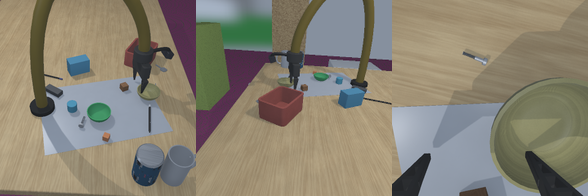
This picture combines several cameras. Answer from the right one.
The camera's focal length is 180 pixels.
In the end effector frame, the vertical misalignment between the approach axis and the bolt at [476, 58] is 3.2 inches up.
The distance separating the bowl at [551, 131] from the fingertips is 2.6 inches.
